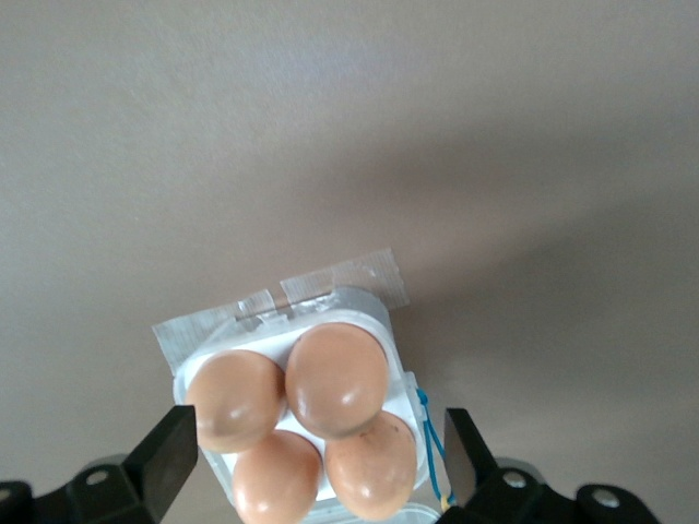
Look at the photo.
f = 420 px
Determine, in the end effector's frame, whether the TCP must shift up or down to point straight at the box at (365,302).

up

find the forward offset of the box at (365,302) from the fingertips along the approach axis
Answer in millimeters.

approximately 38 millimeters

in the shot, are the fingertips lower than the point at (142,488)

no

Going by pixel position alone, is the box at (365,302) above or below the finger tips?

above

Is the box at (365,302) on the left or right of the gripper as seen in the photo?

right

